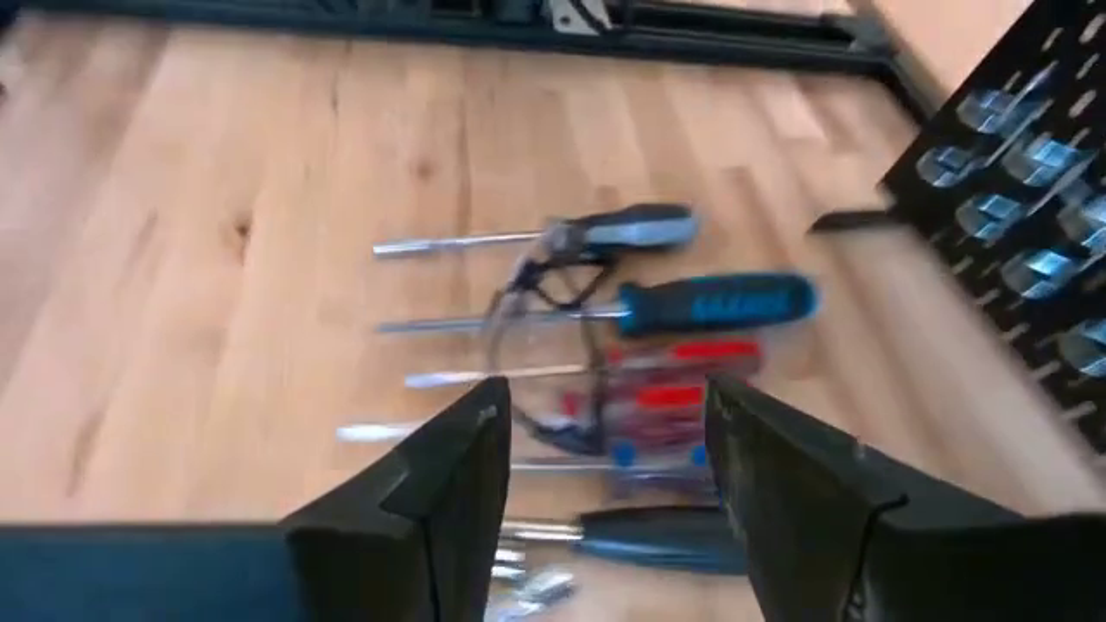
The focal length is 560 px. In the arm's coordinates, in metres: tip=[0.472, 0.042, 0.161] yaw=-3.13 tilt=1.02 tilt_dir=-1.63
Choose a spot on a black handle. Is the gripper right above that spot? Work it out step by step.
Black handle: at (678, 538)
Spot straight below the gripper: (524, 590)
Error right in the picture ≈ 0.064 m
Error up in the picture ≈ 0.018 m
Picture right, in the arm's axes = (cos(yaw), sin(yaw)) = (cos(-3.13), sin(-3.13)) = (-1.000, -0.012)
Picture up, in the arm's axes = (-sin(yaw), cos(yaw)) = (0.012, -1.000)
Move = error right × picture right + error up × picture up = 0.064 × (-1.000, -0.012) + 0.018 × (0.012, -1.000) = (-0.064, -0.019) m
Target = tip + move = (0.472, 0.042) + (-0.064, -0.019) = (0.408, 0.023) m
Length of the move = √((-0.064)² + (-0.019)²) = 0.067 m
Lined up (within 0.02 m)? 0.067 ≥ 0.02, so no
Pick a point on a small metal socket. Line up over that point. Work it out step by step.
Small metal socket: at (1080, 344)
Spot straight below the gripper: (524, 590)
Error right in the picture ≈ 0.286 m
Error up in the picture ≈ 0.115 m
Picture right, in the arm's axes = (cos(yaw), sin(yaw)) = (cos(-3.13), sin(-3.13)) = (-1.000, -0.012)
Picture up, in the arm's axes = (-sin(yaw), cos(yaw)) = (0.012, -1.000)
Move = error right × picture right + error up × picture up = 0.286 × (-1.000, -0.012) + 0.115 × (0.012, -1.000) = (-0.285, -0.118) m
Target = tip + move = (0.472, 0.042) + (-0.285, -0.118) = (0.187, -0.076) m
Length of the move = √((-0.285)² + (-0.118)²) = 0.308 m
Lined up before moving (within 0.02 m)? 0.308 ≥ 0.02, so no
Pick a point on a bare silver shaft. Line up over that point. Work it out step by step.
Bare silver shaft: at (398, 249)
Spot straight below the gripper: (524, 590)
Error right in the picture ≈ -0.082 m
Error up in the picture ≈ 0.180 m
Picture right, in the arm's axes = (cos(yaw), sin(yaw)) = (cos(-3.13), sin(-3.13)) = (-1.000, -0.012)
Picture up, in the arm's axes = (-sin(yaw), cos(yaw)) = (0.012, -1.000)
Move = error right × picture right + error up × picture up = -0.082 × (-1.000, -0.012) + 0.180 × (0.012, -1.000) = (0.084, -0.179) m
Target = tip + move = (0.472, 0.042) + (0.084, -0.179) = (0.556, -0.137) m
Length of the move = √(0.084² + (-0.179)²) = 0.198 m
Lined up before moving (within 0.02 m)? 0.198 ≥ 0.02, so no
